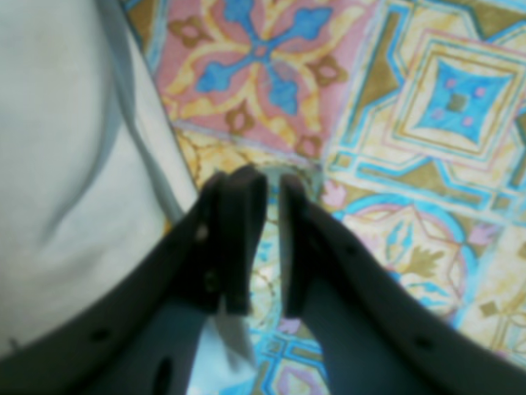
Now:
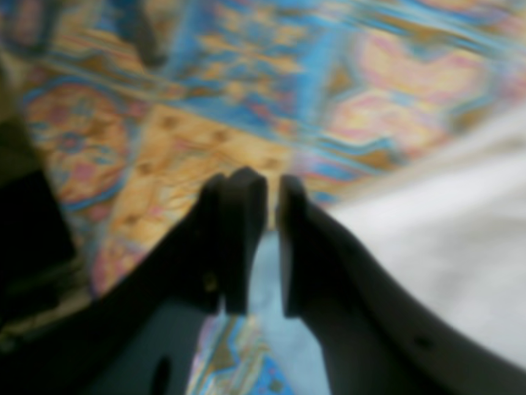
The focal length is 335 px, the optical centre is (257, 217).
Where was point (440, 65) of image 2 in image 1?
out of view
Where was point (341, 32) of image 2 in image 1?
out of view
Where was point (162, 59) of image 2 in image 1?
out of view
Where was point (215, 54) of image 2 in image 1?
out of view
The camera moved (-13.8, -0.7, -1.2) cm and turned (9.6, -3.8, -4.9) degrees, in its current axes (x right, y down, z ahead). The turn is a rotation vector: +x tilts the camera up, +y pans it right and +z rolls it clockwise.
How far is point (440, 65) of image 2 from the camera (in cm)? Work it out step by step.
Same point in image 1: out of view, so can't triangulate
Estimated depth: about 17.6 cm
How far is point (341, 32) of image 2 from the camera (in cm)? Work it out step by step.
Same point in image 1: out of view, so can't triangulate
Estimated depth: about 18.4 cm
